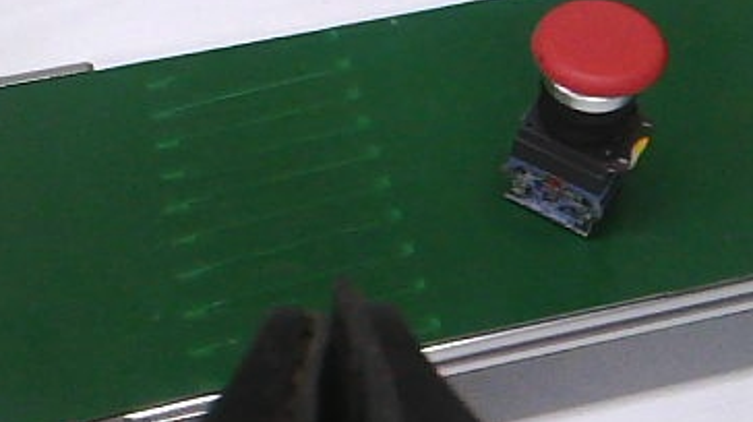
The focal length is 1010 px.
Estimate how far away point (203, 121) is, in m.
0.384
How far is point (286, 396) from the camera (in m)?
0.094
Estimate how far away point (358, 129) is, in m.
0.378
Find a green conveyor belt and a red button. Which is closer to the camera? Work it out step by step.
Green conveyor belt: at (98, 228), depth ~ 35.5 cm
Red button: at (594, 46), depth ~ 29.2 cm
Comparison: 29.2 < 35.5
Closer: red button
